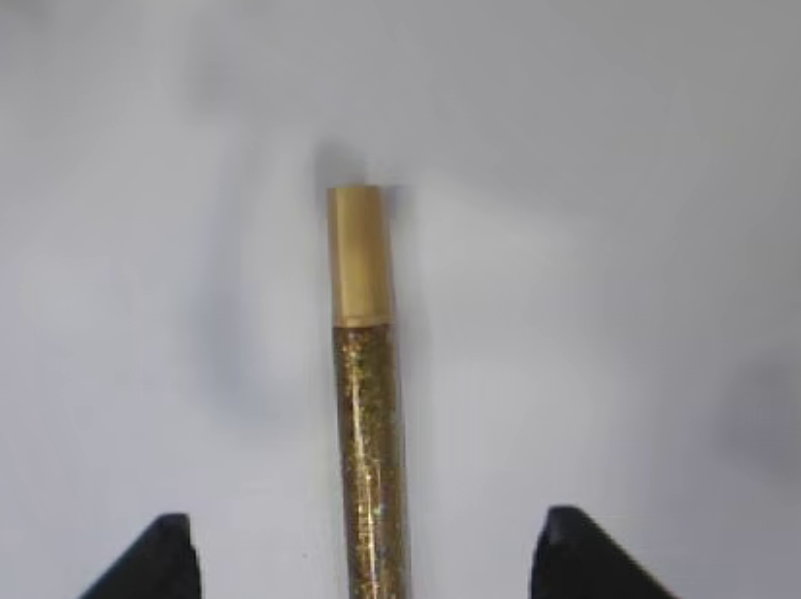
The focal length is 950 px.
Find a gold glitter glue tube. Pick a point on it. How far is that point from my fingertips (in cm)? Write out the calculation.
Where the fingertips would meet: at (359, 537), depth ≈ 12.1 cm
Gold glitter glue tube: at (367, 378), depth ≈ 21.9 cm
Ahead = object depth − fingertip depth = 21.9 − 12.1 = 9.8 cm
Right of the fingertips ≈ 0.1 cm
Down from the fingertips ≈ -1.6 cm
Total distance = √(ahead² + right² + down²) = √(9.8² + 0.1² + (-1.6)²) = 9.9 cm
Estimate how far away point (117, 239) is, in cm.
23.0
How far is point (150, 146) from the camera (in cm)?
22.6
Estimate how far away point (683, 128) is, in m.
0.219
